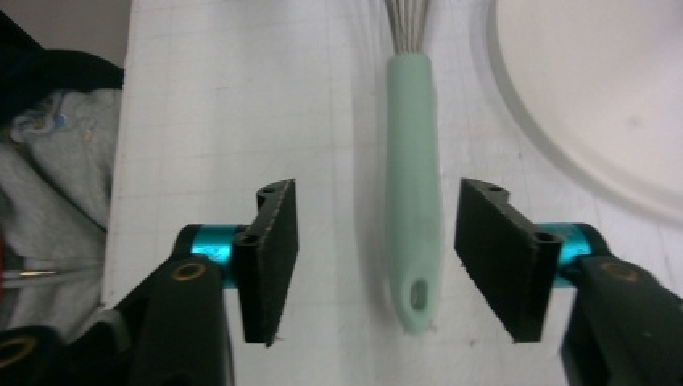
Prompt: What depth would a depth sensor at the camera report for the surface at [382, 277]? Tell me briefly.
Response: Looks like 169 mm.

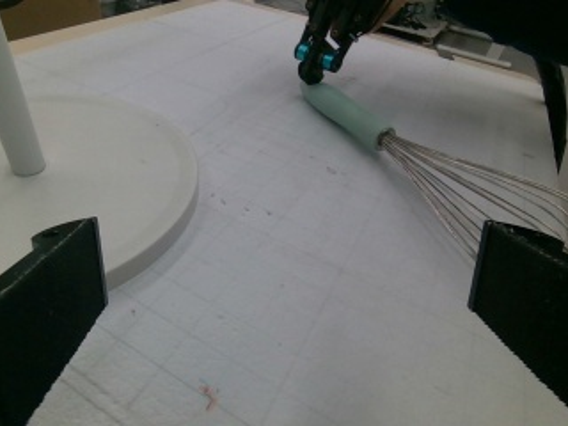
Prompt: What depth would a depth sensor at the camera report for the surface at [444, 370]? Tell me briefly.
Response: Looks like 184 mm.

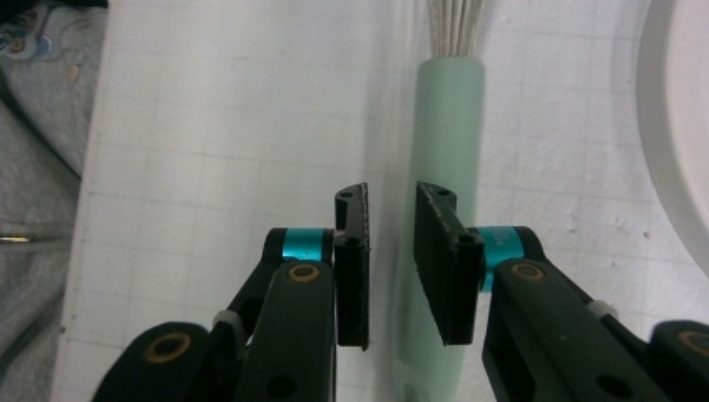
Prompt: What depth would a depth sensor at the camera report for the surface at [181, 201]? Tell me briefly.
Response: Looks like 144 mm.

